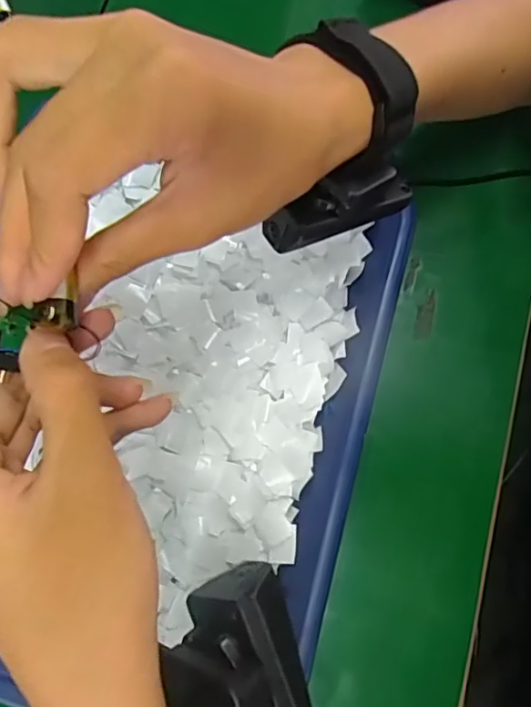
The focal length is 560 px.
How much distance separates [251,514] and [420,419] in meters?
0.120

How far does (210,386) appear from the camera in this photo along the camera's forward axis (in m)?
0.330

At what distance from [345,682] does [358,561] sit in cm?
6.1

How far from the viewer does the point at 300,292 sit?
343 millimetres

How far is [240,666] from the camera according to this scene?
188 mm

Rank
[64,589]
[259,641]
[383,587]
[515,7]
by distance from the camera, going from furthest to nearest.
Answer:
1. [383,587]
2. [515,7]
3. [259,641]
4. [64,589]

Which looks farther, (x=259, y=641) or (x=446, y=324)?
(x=446, y=324)

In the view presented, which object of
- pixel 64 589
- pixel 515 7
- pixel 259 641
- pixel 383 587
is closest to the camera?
pixel 64 589

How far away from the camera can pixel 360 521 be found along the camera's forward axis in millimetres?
339

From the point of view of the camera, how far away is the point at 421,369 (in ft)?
1.160

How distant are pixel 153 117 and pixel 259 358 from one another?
0.203 meters

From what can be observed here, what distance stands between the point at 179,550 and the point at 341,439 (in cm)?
10.9

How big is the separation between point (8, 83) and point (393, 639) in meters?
0.333

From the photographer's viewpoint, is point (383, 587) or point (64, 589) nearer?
point (64, 589)

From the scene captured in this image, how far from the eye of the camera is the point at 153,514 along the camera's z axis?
319 mm

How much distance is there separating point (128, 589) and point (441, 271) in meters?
0.272

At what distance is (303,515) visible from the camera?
0.314m

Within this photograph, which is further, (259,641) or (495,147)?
(495,147)

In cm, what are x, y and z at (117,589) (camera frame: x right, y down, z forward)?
(-4.3, 6.8, 16.6)

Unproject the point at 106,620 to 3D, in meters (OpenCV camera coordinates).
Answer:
(-0.045, 0.075, 0.161)

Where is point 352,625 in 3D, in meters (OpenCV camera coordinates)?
(0.049, 0.152, 0.327)

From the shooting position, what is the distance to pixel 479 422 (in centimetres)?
35.7

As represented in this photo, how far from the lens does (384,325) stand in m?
0.321
